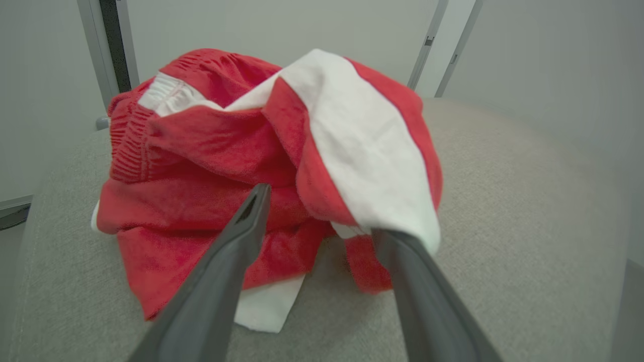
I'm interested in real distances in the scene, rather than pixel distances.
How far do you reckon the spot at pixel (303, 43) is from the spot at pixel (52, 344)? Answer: About 75.5 centimeters.
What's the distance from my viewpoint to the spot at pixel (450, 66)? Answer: It's roughly 91.6 centimeters from the lens.
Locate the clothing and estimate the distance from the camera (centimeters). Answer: (282, 176), 13.6 centimeters
